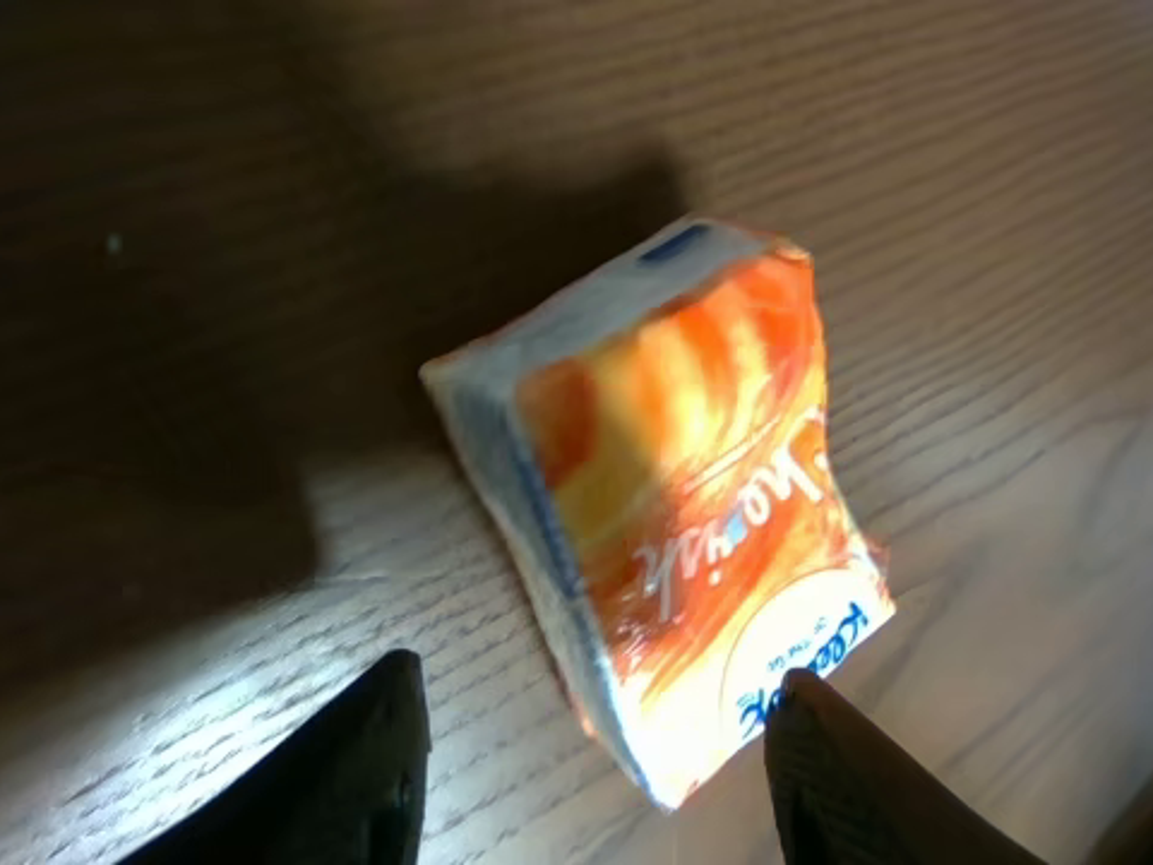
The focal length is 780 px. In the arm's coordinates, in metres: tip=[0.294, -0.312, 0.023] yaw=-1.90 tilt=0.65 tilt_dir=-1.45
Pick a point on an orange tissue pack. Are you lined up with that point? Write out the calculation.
Orange tissue pack: pixel (635, 407)
Going straight down, the gripper lands at: (468, 616)
Gap right in the image ≈ 0.007 m
Gap up in the image ≈ 0.036 m
Image right, in the arm's axes = (cos(yaw), sin(yaw)) = (cos(-1.90), sin(-1.90)) = (-0.323, -0.946)
Image up, in the arm's axes = (-sin(yaw), cos(yaw)) = (0.946, -0.323)
Move = gap right · image right + gap up · image up = 0.007 · (-0.323, -0.946) + 0.036 · (0.946, -0.323) = (0.032, -0.018) m
Goal = tip + move = (0.294, -0.312) + (0.032, -0.018) = (0.326, -0.330) m
Length of the move = √(0.032² + (-0.018)²) = 0.037 m
Lined up (within 0.02 m)? 0.037 ≥ 0.02, so no
